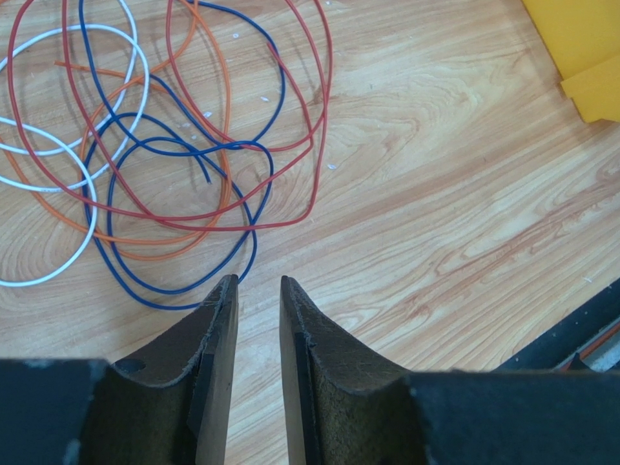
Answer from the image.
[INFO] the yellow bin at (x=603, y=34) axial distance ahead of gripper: 21 centimeters
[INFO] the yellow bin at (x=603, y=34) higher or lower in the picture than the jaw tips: higher
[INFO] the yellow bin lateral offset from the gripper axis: right: 23 centimeters
